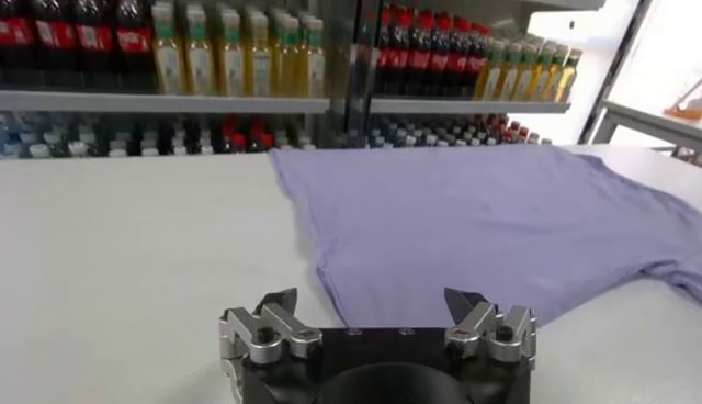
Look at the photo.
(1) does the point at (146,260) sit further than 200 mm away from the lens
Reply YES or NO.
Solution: YES.
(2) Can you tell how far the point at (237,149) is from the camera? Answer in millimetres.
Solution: 995 mm.
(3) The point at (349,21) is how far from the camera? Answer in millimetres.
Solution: 879 mm.
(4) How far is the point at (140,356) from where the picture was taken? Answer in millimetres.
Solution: 224 mm.
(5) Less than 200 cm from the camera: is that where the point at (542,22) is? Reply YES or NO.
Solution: YES.
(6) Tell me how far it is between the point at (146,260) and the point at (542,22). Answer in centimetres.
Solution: 180 cm.
